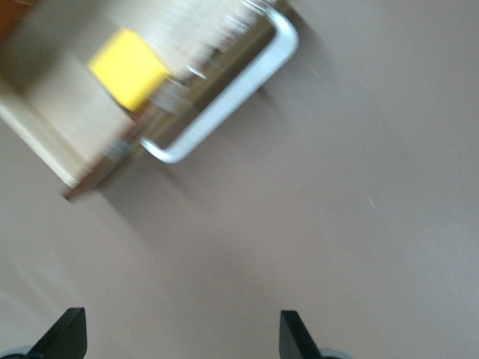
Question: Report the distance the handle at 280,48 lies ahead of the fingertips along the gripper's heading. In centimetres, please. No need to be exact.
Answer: roughly 15 cm

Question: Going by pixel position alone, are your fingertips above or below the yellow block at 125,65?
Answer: below

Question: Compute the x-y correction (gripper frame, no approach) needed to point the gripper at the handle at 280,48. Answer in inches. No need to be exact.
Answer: 3 in to the right and 7 in up

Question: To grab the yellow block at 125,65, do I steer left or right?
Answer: left

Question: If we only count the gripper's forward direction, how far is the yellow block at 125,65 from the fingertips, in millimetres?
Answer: roughly 139 mm

